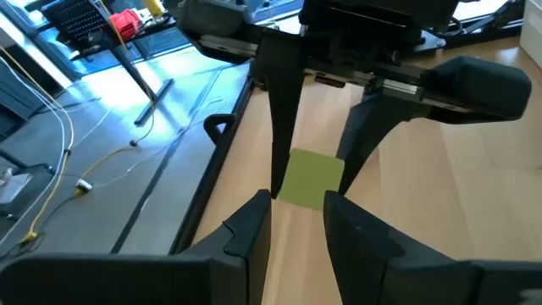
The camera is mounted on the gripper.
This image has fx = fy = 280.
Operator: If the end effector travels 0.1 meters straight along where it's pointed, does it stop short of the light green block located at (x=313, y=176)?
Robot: nope
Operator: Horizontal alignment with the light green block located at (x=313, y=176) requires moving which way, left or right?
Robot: right
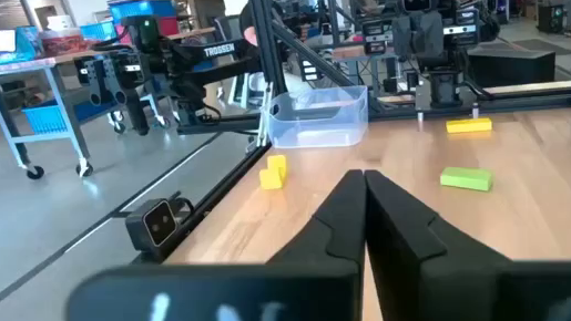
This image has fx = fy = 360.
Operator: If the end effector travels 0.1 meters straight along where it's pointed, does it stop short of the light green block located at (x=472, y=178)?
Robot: yep
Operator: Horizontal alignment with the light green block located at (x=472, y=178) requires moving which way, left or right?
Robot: right
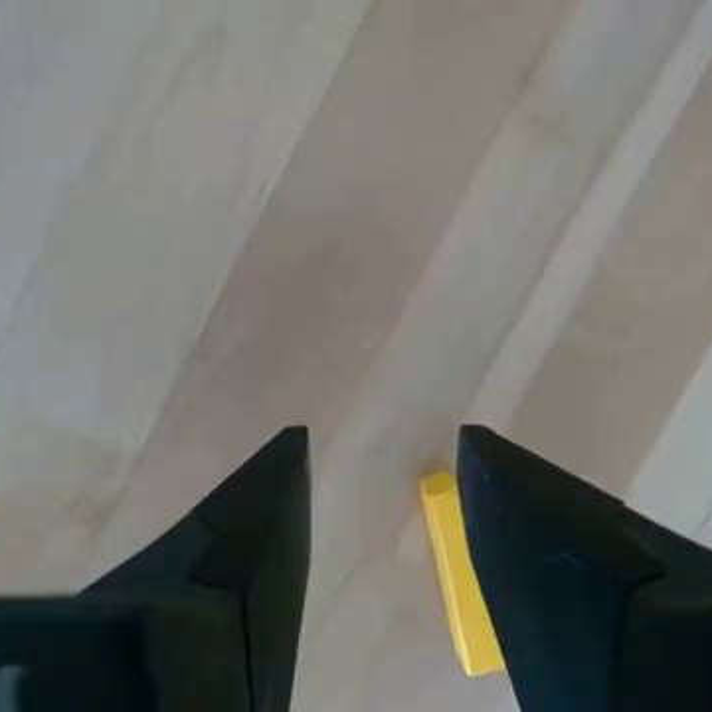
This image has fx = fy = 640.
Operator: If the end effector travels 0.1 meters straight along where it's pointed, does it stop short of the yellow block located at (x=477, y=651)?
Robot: nope
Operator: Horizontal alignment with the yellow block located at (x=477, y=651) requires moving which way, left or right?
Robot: right
